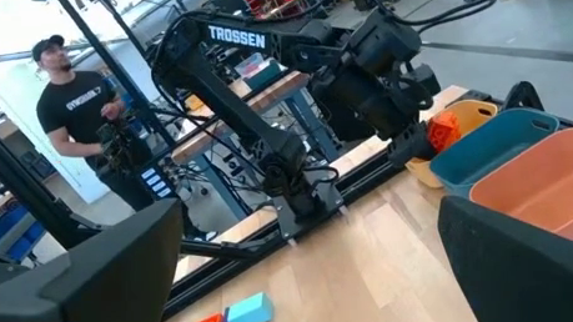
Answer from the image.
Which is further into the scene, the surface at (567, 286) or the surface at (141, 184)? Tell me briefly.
Looks like the surface at (141, 184).
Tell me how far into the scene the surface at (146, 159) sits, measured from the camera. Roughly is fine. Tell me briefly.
It's about 200 cm away.
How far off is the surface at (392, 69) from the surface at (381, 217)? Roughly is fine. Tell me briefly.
Just about 24 cm.
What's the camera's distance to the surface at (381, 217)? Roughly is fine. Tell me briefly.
The surface at (381, 217) sits about 64 cm away.
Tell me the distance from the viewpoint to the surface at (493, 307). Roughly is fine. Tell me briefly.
9 cm, roughly.
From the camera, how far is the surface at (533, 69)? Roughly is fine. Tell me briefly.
Roughly 244 cm.
